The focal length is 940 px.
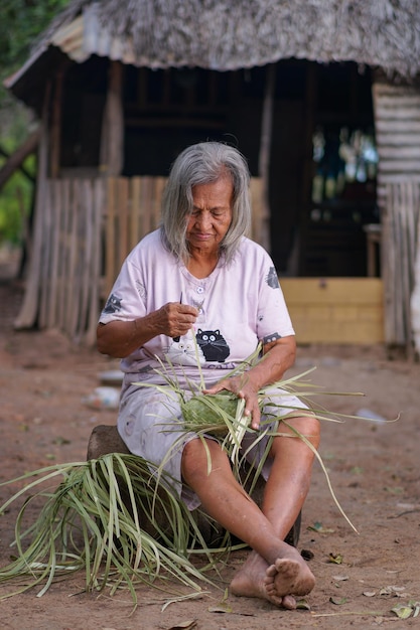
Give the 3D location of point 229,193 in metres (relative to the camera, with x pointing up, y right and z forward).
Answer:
(0.43, 0.07, 3.31)

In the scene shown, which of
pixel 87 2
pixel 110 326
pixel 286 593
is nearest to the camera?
pixel 286 593

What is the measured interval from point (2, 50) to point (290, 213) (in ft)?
13.5

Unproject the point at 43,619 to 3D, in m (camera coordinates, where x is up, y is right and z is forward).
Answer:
(-0.86, -0.47, 2.65)

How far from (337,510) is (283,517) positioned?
3.84 ft

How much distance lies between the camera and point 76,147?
11016mm

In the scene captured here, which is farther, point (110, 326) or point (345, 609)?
point (110, 326)

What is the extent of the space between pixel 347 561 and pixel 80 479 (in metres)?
0.98

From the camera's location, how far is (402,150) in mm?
8648

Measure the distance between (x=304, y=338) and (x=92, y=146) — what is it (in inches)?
154

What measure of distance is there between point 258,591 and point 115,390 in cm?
397

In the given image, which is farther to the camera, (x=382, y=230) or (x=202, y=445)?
(x=382, y=230)

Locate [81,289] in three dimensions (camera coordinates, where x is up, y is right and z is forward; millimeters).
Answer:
(246, -1236, 8984)

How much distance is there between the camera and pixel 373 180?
12109mm

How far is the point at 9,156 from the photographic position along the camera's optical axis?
1145 centimetres

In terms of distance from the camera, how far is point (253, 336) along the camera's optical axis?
339 centimetres

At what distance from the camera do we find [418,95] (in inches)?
339

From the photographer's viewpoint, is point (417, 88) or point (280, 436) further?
point (417, 88)

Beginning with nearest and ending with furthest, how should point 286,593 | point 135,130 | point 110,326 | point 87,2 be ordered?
point 286,593 < point 110,326 < point 87,2 < point 135,130

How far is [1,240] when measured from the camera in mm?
21094

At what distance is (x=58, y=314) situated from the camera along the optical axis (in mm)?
9320

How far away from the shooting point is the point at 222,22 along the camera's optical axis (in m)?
7.99

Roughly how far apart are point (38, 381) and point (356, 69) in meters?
5.80
